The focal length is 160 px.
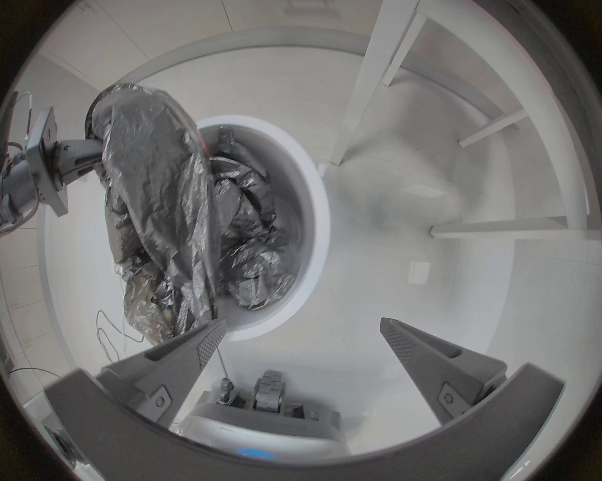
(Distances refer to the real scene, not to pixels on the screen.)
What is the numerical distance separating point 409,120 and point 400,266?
0.443 meters

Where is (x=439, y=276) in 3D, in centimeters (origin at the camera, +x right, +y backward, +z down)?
(41.9, -39.1, 10.6)

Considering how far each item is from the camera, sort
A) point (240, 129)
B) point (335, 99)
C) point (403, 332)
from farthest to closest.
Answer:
point (335, 99) > point (240, 129) > point (403, 332)

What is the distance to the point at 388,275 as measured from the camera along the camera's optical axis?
0.390 metres

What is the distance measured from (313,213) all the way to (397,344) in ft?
0.359

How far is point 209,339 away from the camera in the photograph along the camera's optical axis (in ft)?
0.228

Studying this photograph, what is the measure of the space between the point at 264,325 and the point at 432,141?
0.631m

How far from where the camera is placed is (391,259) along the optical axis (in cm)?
38.8

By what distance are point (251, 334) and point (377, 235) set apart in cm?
35.8

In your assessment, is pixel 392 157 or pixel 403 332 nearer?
pixel 403 332

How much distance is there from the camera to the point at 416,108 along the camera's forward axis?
0.360 meters

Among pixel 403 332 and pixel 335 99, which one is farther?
pixel 335 99

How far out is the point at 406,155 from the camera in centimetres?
37.1

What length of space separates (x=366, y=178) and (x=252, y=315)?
38.7 cm

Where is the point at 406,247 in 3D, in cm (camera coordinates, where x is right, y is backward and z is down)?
(28.3, -38.6, 1.7)

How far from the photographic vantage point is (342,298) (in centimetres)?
39.2

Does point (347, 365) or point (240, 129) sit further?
point (347, 365)

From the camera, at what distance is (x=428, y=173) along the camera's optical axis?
374 mm

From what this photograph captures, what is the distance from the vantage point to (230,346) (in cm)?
39.9

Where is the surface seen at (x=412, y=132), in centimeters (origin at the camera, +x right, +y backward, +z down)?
(33.2, -36.6, -32.2)

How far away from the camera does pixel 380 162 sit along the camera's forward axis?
37.3cm

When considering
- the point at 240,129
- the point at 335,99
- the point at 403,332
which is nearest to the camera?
the point at 403,332

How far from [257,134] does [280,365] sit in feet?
1.759
